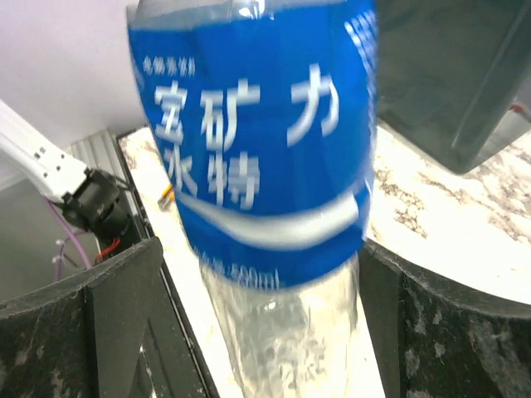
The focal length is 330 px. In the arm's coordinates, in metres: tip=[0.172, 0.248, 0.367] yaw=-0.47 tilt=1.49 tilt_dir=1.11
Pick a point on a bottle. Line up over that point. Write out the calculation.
Bottle: at (258, 133)
Going straight down, the gripper lands at: (302, 367)
Error right in the image ~ 0.016 m (measured parallel to the ground, though from here the point appears left of the landing spot)
Error up in the image ~ -0.018 m (measured parallel to the ground, though from here the point appears above the landing spot)
Image right, in the arm's axes = (cos(yaw), sin(yaw)) = (cos(-0.47), sin(-0.47)) = (0.892, -0.453)
Image up, in the arm's axes = (-sin(yaw), cos(yaw)) = (0.453, 0.892)
Move = error right * image right + error up * image up = 0.016 * (0.892, -0.453) + (-0.018) * (0.453, 0.892) = (0.006, -0.023) m
Goal = tip + move = (0.172, 0.248) + (0.006, -0.023) = (0.178, 0.225) m
Distance to move = sqrt(0.006**2 + (-0.023)**2) = 0.024 m
Lined up to begin with (within 0.02 m)? 0.024 >= 0.02, so no
